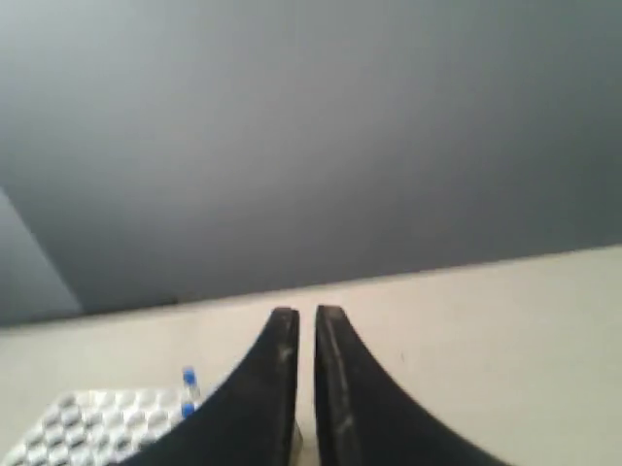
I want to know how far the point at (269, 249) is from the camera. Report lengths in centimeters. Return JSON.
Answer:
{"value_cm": 112.3}
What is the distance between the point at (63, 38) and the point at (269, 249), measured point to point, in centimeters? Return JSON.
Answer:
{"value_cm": 60.0}
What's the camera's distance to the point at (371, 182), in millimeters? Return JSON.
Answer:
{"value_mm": 1001}
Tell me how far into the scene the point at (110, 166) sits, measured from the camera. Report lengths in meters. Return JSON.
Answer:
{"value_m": 1.065}
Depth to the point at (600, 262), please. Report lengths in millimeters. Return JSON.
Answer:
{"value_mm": 646}
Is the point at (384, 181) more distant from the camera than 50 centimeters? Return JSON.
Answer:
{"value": true}
